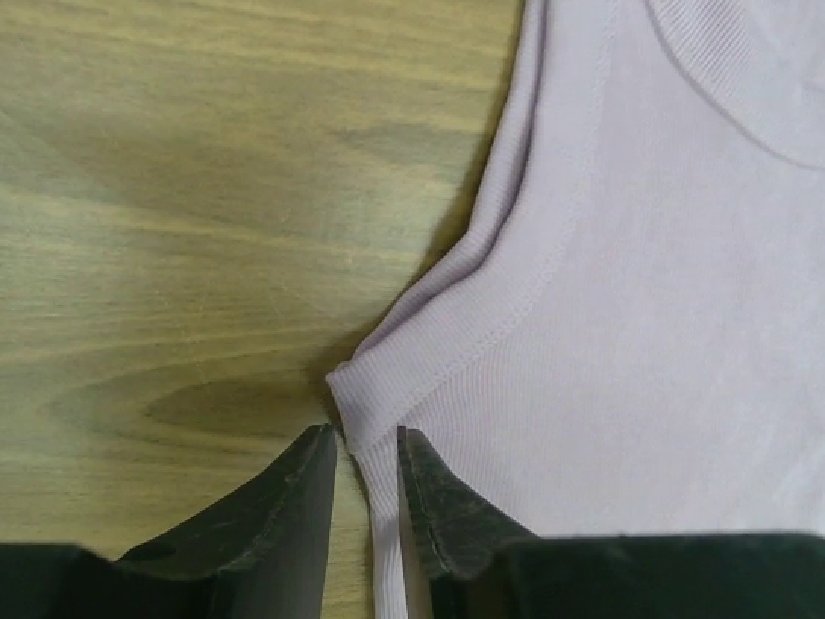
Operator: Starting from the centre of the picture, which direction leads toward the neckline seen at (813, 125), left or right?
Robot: right
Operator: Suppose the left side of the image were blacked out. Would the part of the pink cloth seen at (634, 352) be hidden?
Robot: no
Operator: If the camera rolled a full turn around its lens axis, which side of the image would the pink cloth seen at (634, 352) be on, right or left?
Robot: right
